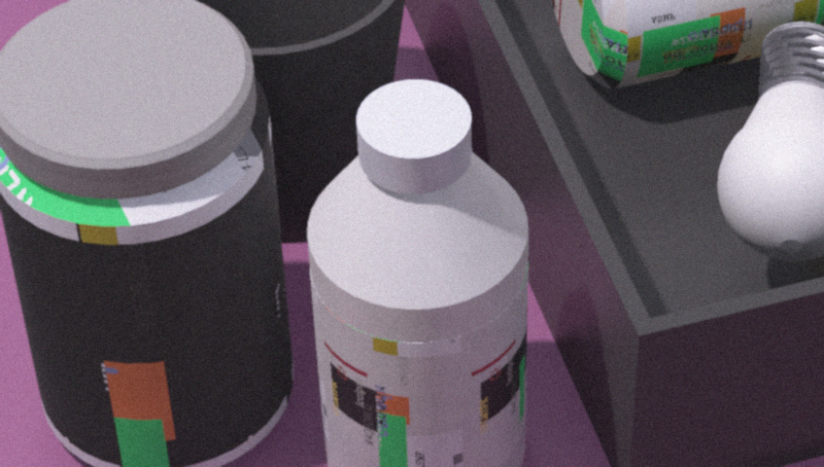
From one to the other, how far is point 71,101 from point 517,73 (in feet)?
0.500

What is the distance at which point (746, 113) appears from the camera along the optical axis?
2.643ft

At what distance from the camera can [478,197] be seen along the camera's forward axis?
0.627 metres

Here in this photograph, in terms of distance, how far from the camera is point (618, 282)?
2.148 feet

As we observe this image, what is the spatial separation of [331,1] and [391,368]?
176mm

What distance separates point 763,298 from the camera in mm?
649

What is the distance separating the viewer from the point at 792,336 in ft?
2.166

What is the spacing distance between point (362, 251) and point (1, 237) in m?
0.195

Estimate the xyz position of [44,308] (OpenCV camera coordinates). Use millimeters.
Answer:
(-103, 21, 659)

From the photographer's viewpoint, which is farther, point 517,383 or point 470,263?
point 517,383

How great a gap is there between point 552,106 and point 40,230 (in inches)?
9.27

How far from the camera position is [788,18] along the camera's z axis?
780 mm

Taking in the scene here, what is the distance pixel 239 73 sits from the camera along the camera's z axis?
632mm

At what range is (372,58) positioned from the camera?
72.0 cm

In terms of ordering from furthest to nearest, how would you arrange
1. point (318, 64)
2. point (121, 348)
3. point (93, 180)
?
1. point (318, 64)
2. point (121, 348)
3. point (93, 180)

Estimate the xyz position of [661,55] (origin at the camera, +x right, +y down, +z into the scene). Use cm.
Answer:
(8.2, -5.8, 77.6)

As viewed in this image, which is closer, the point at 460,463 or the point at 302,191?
the point at 460,463
